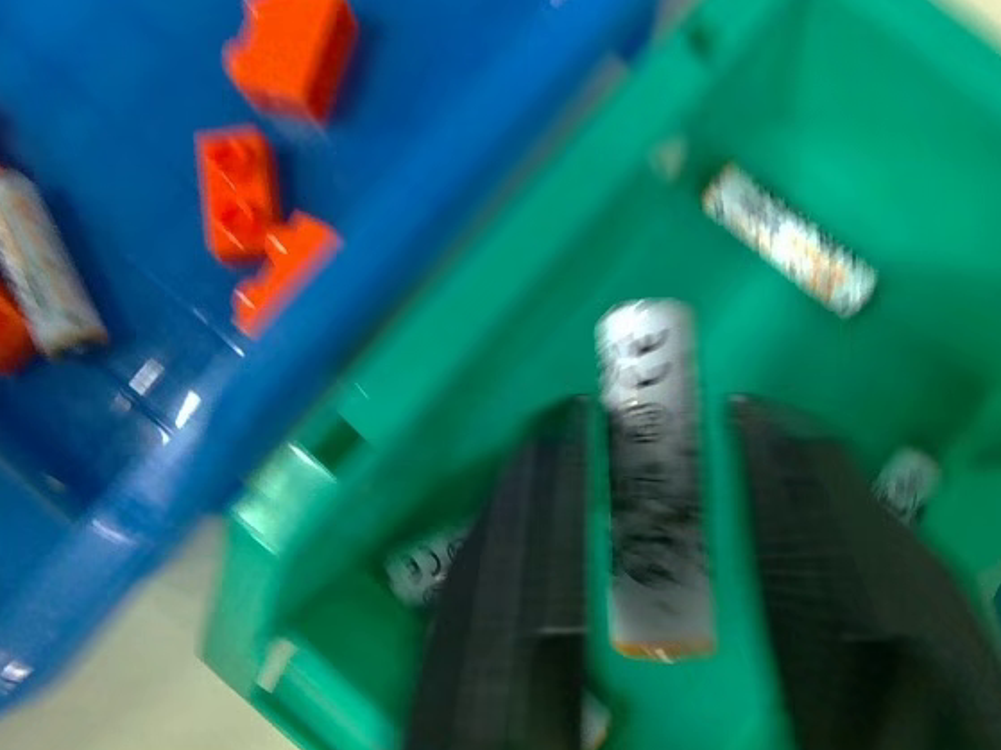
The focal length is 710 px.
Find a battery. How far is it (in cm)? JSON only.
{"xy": [647, 464], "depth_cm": 9.9}
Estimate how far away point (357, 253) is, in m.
0.12
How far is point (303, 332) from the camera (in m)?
0.12
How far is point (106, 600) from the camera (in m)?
0.11
